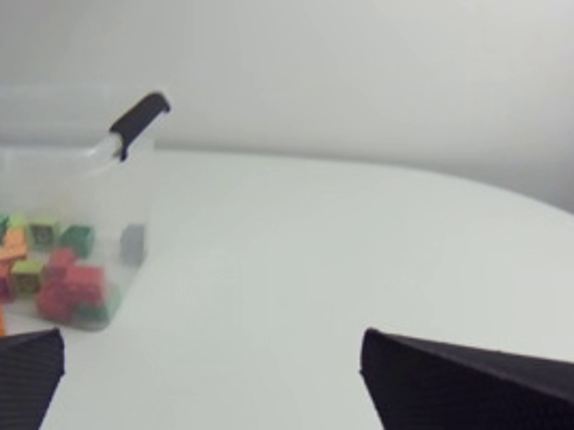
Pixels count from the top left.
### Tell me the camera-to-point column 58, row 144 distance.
about 47.4 centimetres

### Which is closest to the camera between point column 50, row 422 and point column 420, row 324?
point column 50, row 422

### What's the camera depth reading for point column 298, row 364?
about 39.0 centimetres

